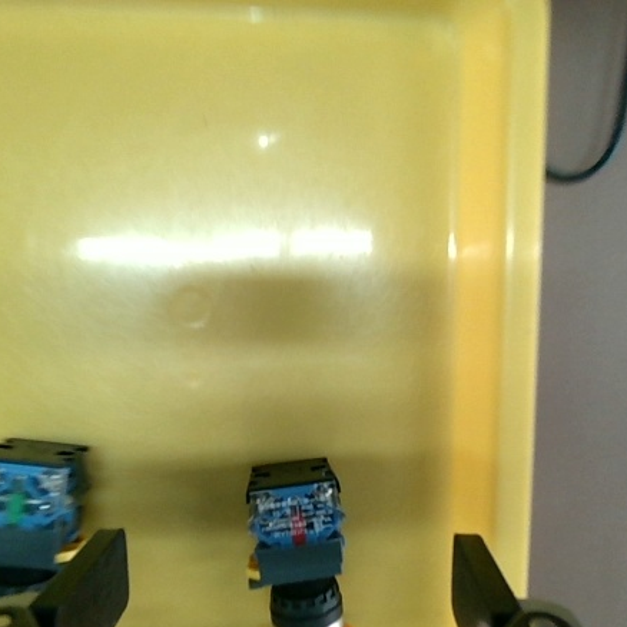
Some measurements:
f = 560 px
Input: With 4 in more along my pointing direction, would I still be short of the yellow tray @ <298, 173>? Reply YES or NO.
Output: NO
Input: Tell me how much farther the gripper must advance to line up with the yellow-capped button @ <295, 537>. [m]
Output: 0.04 m
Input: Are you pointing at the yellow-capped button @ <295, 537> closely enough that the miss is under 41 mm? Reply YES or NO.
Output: YES
